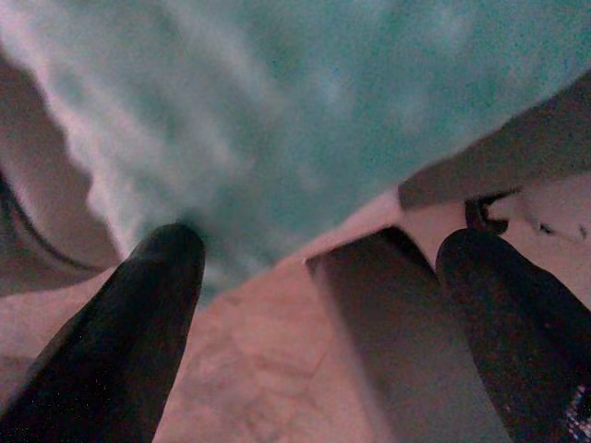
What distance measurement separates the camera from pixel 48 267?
0.162 meters

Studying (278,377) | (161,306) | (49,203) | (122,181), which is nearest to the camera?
(161,306)

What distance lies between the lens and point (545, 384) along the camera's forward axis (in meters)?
0.063

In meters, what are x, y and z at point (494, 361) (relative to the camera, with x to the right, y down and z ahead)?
(0.040, 0.029, 0.076)

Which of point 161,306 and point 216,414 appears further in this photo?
point 216,414

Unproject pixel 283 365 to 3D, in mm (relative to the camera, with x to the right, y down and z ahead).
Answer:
(-31, 327, 832)

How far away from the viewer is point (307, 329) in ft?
2.672

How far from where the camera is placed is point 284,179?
9.0cm

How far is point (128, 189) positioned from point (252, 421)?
2.988 feet

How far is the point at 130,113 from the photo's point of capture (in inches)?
3.16

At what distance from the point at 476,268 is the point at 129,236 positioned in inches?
3.40

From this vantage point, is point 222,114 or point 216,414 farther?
point 216,414

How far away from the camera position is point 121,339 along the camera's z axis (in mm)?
60

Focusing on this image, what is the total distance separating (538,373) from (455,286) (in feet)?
0.099

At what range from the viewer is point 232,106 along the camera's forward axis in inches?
3.13

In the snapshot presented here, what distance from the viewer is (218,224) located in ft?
0.309

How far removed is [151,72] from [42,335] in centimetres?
78.9

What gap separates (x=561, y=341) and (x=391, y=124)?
0.167ft

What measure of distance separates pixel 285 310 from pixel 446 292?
72.5cm

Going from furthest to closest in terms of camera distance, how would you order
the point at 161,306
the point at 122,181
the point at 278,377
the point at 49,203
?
the point at 278,377
the point at 49,203
the point at 122,181
the point at 161,306

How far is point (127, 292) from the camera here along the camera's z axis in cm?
6.8

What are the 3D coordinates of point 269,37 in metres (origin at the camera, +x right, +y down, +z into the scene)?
(-0.006, -0.035, 0.071)

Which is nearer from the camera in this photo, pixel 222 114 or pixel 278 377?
pixel 222 114
